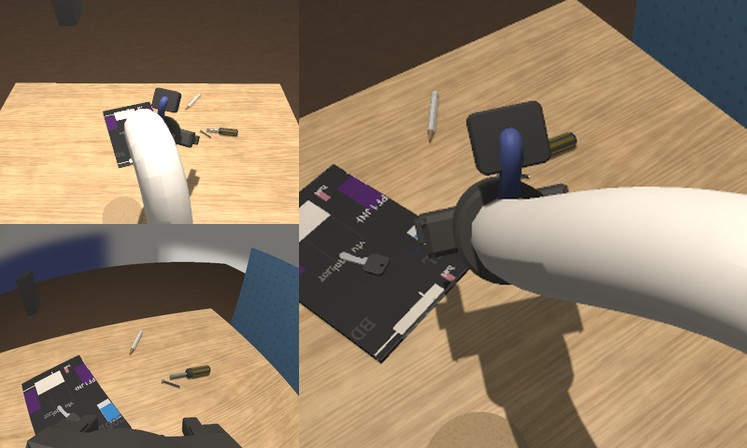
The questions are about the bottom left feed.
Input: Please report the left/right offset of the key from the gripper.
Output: 12.9 centimeters to the left
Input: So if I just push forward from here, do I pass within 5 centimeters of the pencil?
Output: No
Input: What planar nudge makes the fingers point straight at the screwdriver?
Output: 9.5 centimeters to the right, 3.2 centimeters up
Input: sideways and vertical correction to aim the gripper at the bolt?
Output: 4.6 centimeters to the right, 1.2 centimeters up
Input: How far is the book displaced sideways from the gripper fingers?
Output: 13.9 centimeters to the left
